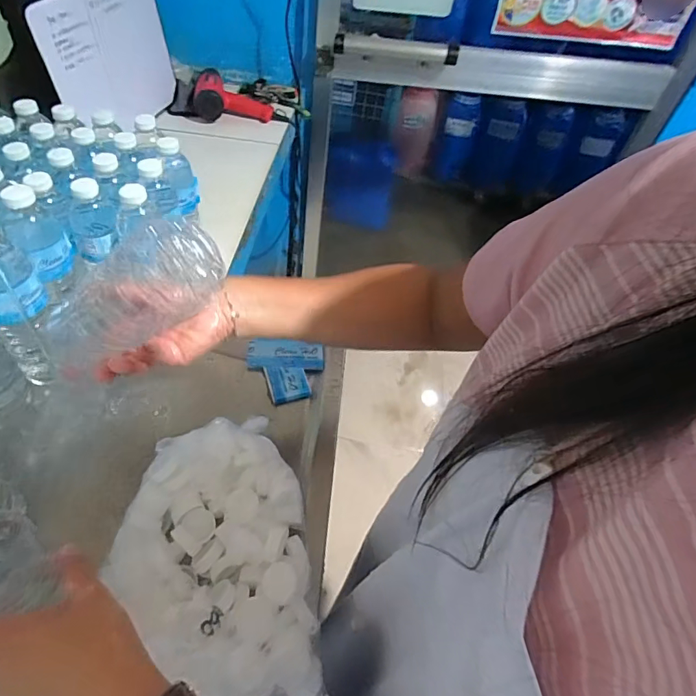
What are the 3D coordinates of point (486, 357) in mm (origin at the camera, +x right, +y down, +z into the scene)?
(87, 4, 310)

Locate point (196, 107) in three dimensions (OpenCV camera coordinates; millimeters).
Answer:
(-378, -598, 1047)

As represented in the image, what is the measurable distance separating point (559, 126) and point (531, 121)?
14.2 centimetres

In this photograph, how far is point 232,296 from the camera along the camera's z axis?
40.1cm

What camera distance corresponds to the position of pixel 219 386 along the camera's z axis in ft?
1.876

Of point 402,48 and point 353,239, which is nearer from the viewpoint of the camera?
point 402,48

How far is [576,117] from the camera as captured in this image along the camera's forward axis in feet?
6.971

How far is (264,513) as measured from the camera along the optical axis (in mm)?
449

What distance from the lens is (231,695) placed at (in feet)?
1.193

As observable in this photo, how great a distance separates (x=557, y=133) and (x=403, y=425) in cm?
158.9

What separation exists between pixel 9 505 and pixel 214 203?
890 mm

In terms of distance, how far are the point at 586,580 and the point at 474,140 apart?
2298 millimetres

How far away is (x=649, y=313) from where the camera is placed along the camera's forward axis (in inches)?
8.83

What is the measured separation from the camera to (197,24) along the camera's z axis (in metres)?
1.047

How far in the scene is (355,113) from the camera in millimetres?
2031

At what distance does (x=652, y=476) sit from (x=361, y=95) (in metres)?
2.114

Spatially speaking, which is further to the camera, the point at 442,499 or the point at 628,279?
the point at 442,499

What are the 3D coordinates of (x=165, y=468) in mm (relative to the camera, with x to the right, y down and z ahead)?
(-181, 117, 444)

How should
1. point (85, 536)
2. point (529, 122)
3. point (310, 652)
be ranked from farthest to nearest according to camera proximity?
point (529, 122), point (85, 536), point (310, 652)

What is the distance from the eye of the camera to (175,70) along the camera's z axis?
1.086 metres

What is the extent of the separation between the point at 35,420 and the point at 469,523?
48.5cm

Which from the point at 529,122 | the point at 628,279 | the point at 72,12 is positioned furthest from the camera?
the point at 529,122

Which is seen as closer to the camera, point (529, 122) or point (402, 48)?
point (402, 48)
